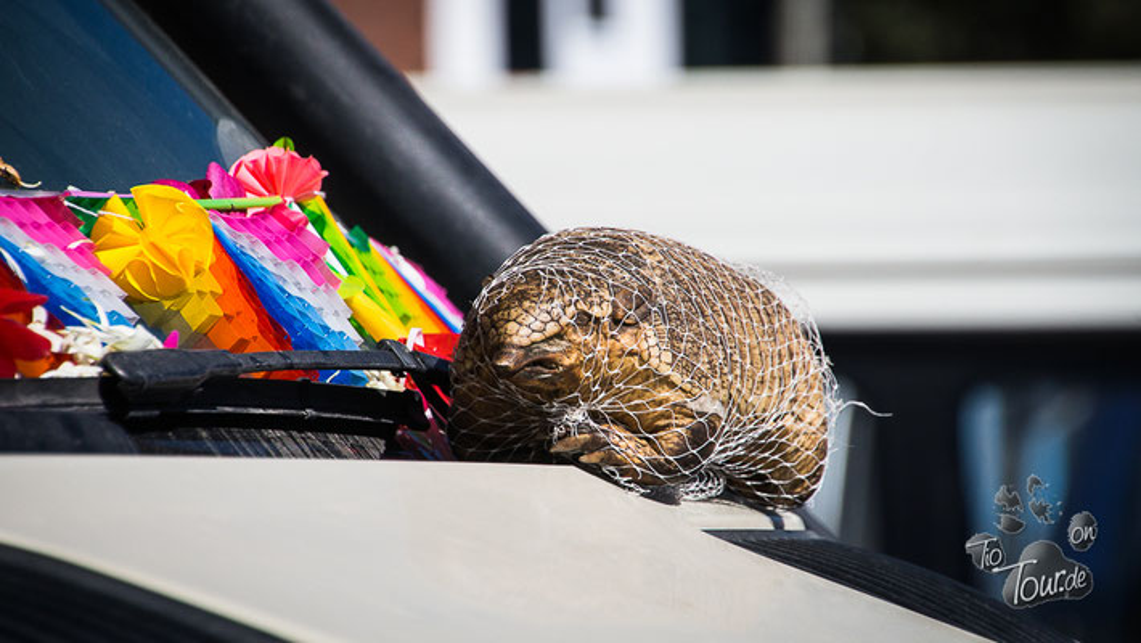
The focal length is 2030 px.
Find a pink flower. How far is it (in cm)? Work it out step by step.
Location: (278, 174)
Endpoints: (230, 167), (327, 176)
Size in the image = sqrt((327 - 230)^2 + (176 - 167)^2) = 97 px
Real size: about 8.1 cm
Depth = focal length * real size / size in the image = 2030 * 8.1 / 97 = 169.5 cm
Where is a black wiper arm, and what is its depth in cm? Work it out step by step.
Location: (232, 365)
Endpoints: (106, 372), (444, 362)
Size in the image = sqrt((444 - 106)^2 + (372 - 362)^2) = 338 px
Real size: about 22.1 cm
Depth = focal length * real size / size in the image = 2030 * 22.1 / 338 = 132.7 cm
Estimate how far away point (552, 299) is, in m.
1.460
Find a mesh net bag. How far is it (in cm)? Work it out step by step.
Location: (645, 370)
Endpoints: (465, 331), (834, 412)
Size in the image = sqrt((834 - 465)^2 + (412 - 331)^2) = 378 px
Real size: about 28.3 cm
Depth = focal length * real size / size in the image = 2030 * 28.3 / 378 = 152.0 cm
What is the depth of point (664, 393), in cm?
151.5
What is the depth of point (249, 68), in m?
1.914
